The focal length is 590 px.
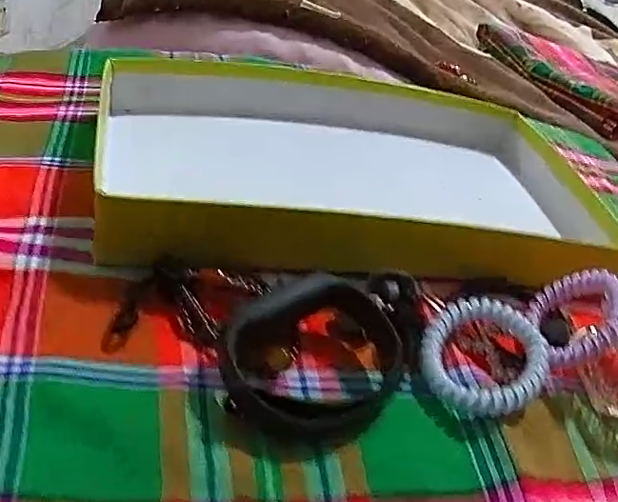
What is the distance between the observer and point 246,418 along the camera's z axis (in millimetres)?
184

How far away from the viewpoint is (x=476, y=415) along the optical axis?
21.1cm

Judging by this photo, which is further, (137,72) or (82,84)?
(82,84)

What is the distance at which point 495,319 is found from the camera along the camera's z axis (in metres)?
0.234

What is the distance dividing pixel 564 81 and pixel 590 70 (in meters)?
0.253

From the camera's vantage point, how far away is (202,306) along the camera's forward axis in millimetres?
217

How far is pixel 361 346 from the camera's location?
225 mm

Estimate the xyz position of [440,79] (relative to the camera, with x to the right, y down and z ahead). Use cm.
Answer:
(13.9, -17.6, 57.4)

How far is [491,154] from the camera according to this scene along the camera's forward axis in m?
0.402

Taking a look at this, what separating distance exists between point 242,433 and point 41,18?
1.479 m

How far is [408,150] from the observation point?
37.0cm

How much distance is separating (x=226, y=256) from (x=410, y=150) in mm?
183

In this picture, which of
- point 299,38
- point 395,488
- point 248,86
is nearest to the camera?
point 395,488

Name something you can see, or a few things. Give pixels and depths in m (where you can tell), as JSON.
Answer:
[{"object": "purple coil tie", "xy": [579, 313]}, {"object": "black band", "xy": [313, 362]}, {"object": "empty yellow-green box", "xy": [336, 247], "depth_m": 0.242}, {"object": "plaid cloth", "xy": [88, 446], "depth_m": 0.162}, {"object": "black chain", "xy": [193, 316]}, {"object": "pale blue coil tie", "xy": [484, 356]}]

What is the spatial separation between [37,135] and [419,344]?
0.743 ft

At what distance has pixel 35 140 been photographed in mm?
290

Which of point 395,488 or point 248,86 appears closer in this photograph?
point 395,488

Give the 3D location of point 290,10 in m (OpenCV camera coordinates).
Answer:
(-0.007, -0.233, 0.536)
